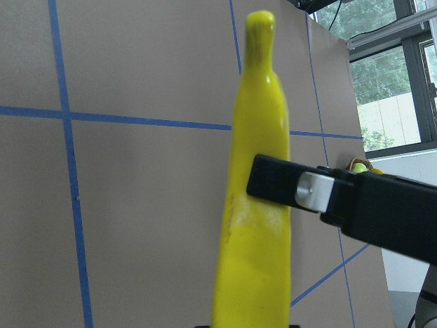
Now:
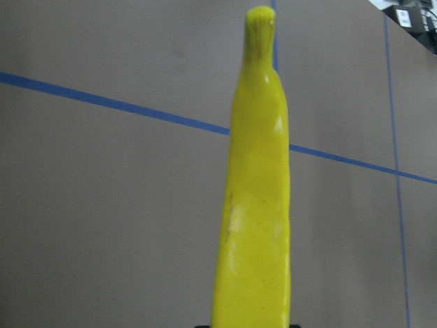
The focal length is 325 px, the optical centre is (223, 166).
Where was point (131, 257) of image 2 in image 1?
out of view
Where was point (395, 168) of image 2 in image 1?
[225, 121]
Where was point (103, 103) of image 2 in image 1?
out of view
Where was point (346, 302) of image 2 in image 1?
[169, 283]
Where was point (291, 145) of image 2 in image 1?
[51, 113]
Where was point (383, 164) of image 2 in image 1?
[207, 120]
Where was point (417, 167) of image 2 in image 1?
hidden
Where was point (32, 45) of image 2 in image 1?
out of view
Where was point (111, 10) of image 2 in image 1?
out of view
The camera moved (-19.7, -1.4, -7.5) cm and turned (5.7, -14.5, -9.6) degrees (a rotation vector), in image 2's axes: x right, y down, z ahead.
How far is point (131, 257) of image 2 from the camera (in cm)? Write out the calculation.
In image 1: out of view, so can't triangulate
Depth ≈ 34.0 cm
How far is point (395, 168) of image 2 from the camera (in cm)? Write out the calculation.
In image 1: (225, 121)
Lens distortion: small
With the camera's turn undone = (225, 121) rotated by (-5.7, 14.5, 9.6) degrees = (314, 161)
Parallax in x = 314 - 395 = -81 px
Pixels from centre = 314 - 223 = 91 px
Depth = (focal length · move right - pixels from centre · move ahead) / parallax = (325 · (-19.7) - 91 · (-7.5)) / (-81) = (-6402.5 - (-682.5)) / (-81) = -5720 / (-81) = 70.6 cm
